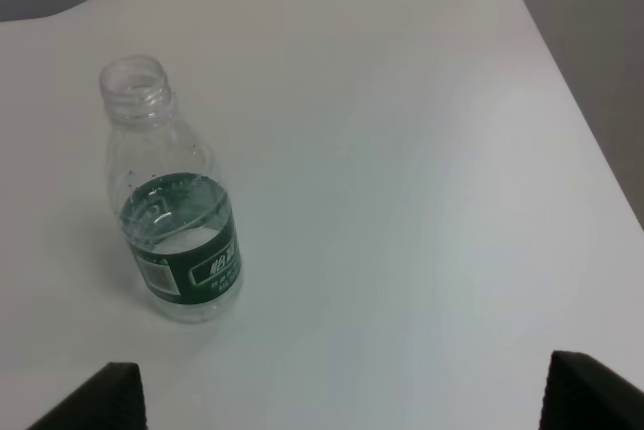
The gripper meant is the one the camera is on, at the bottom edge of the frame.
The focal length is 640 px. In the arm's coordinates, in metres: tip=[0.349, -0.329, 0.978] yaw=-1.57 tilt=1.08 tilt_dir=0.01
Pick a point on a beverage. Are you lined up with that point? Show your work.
Beverage: pixel (170, 222)
Where the gripper would land if it went straight down: below the picture
Error right in the picture ≈ -0.084 m
Error up in the picture ≈ 0.169 m
Picture right, in the arm's axes = (cos(yaw), sin(yaw)) = (cos(-1.57), sin(-1.57)) = (0.001, -1.000)
Picture up, in the arm's axes = (-sin(yaw), cos(yaw)) = (1.000, 0.001)
Move = error right × picture right + error up × picture up = -0.084 × (0.001, -1.000) + 0.169 × (1.000, 0.001) = (0.169, 0.084) m
New position = tip + move = (0.349, -0.329) + (0.169, 0.084) = (0.518, -0.245) m
Distance to move = √(0.169² + 0.084²) = 0.189 m
Lined up (within 0.02 m)? 0.189 ≥ 0.02, so no
